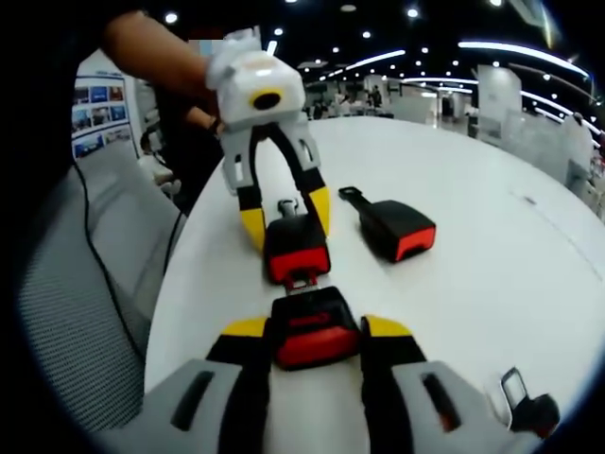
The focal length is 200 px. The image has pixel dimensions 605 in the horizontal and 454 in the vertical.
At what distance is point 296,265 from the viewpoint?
149 mm

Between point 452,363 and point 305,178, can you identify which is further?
point 305,178

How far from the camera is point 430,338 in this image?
0.336ft

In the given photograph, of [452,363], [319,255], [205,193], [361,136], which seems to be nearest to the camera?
[452,363]

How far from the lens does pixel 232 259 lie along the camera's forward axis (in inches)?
7.71

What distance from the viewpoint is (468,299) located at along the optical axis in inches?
4.58

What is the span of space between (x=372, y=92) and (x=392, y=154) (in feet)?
19.391

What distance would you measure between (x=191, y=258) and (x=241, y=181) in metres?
0.113

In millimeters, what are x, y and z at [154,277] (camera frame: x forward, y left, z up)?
(189, 191, -56)

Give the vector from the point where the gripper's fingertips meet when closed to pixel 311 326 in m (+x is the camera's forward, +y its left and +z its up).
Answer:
(-0.024, 0.003, 0.010)

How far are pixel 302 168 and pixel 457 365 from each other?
20.7 cm

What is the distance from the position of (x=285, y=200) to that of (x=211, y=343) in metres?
0.205

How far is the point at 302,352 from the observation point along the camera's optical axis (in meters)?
0.094

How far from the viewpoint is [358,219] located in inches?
8.85

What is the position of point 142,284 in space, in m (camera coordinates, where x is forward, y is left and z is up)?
(0.167, 0.195, -0.060)

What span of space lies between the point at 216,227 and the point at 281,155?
34.8 cm

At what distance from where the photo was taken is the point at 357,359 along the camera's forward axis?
103 millimetres

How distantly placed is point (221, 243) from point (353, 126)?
969 mm

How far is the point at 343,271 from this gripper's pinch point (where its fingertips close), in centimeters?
5.5

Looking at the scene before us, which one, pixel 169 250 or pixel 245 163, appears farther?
pixel 169 250

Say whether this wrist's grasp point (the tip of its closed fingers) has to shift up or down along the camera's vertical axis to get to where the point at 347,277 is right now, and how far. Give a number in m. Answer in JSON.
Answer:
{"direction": "up", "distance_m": 0.025}

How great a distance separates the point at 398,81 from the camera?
163.09 inches

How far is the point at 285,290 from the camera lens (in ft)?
0.507

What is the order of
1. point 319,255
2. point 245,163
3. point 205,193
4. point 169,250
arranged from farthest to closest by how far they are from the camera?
point 205,193
point 169,250
point 245,163
point 319,255

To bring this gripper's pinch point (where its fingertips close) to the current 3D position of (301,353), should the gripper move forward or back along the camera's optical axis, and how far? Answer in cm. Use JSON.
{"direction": "back", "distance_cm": 3.1}

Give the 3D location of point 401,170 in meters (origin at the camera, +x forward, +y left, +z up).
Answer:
(0.343, -0.176, 0.119)

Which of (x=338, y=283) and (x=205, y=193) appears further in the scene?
(x=205, y=193)
